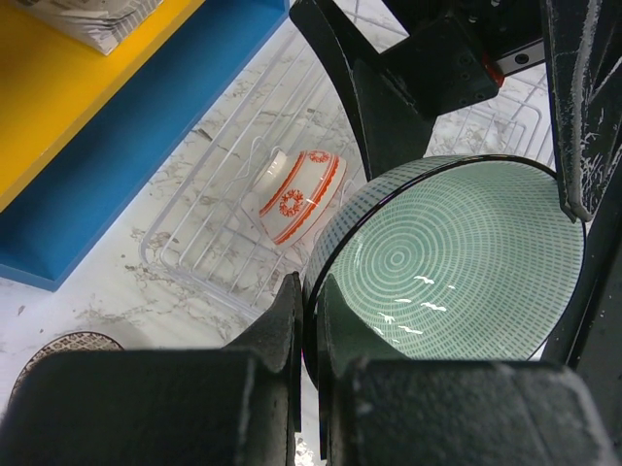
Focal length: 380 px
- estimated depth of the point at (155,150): 492 millimetres
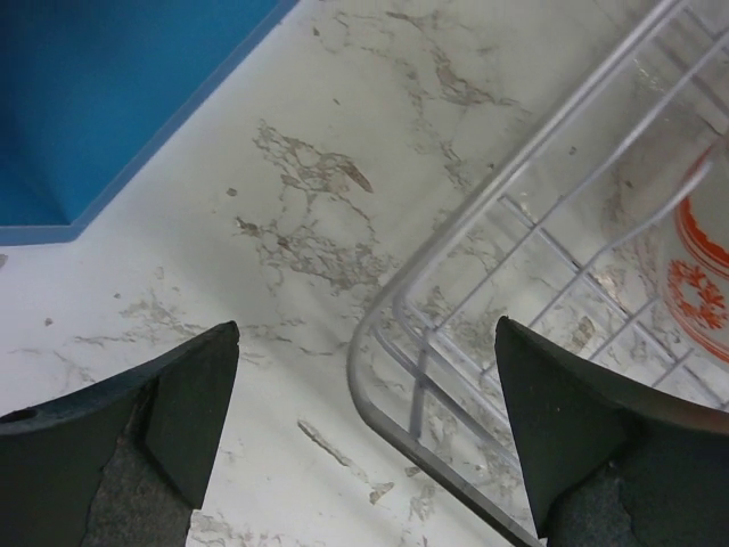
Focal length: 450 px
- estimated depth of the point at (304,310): 223 millimetres
